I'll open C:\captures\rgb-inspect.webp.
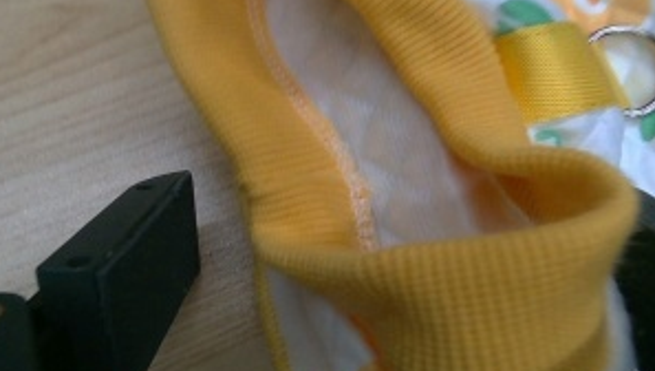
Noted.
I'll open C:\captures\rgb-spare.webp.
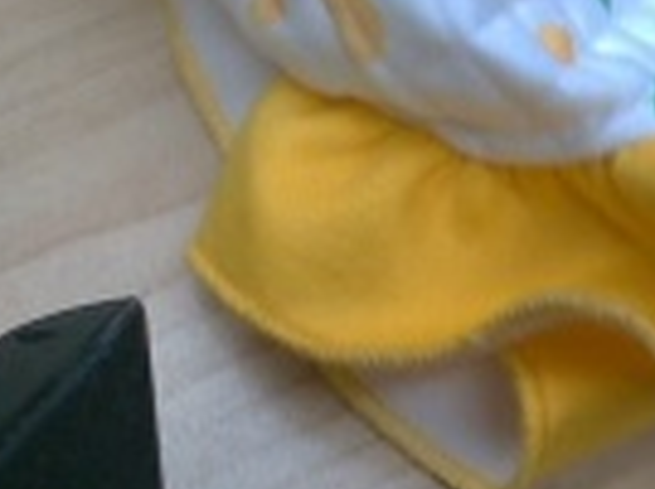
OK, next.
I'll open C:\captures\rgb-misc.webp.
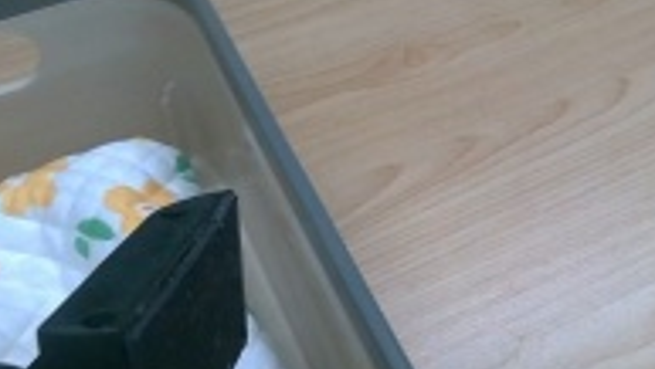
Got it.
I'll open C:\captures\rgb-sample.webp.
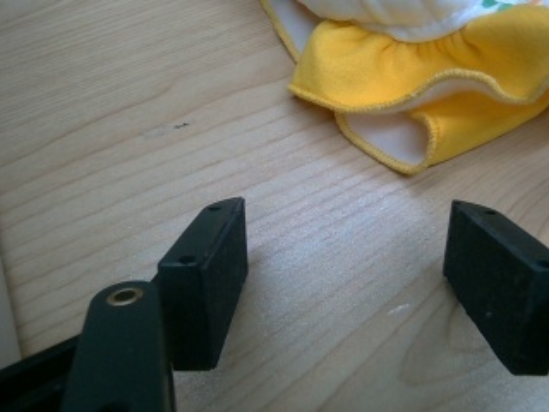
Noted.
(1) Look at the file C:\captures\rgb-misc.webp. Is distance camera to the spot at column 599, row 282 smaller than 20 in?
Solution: yes
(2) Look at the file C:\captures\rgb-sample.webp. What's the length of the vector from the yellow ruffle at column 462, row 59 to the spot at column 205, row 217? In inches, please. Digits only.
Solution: 3.6
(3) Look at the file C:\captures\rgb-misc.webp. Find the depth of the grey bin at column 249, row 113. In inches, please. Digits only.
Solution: 8.2
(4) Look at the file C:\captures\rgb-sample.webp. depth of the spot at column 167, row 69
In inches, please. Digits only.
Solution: 6.1
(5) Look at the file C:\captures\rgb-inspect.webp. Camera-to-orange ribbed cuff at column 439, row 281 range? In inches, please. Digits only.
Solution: 2.0
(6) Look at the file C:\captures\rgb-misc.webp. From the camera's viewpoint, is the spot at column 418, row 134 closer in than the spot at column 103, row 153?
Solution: no
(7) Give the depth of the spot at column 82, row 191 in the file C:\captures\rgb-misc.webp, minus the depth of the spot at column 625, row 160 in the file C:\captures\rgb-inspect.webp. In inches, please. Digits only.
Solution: 4.9
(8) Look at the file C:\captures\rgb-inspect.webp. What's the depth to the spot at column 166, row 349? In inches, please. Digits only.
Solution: 3.9
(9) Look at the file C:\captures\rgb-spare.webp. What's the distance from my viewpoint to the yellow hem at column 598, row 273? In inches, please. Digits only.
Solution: 5.1
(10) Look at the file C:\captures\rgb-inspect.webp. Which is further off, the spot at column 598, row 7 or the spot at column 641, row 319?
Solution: spot at column 598, row 7
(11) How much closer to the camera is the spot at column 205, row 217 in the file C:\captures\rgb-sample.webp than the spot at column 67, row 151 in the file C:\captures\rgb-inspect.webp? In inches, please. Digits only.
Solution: 0.9
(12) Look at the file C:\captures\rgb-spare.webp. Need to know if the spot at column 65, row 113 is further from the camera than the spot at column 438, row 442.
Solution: yes
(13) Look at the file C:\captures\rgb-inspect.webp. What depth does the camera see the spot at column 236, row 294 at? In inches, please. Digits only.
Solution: 4.1
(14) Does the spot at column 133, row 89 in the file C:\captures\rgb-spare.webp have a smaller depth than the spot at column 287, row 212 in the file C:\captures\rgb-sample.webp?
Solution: no
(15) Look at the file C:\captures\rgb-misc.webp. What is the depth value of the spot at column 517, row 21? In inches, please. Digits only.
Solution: 14.1
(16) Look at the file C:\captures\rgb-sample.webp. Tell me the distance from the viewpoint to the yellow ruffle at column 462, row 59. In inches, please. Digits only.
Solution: 4.4
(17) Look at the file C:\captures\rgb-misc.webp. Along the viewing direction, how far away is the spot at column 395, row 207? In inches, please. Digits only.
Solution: 11.4
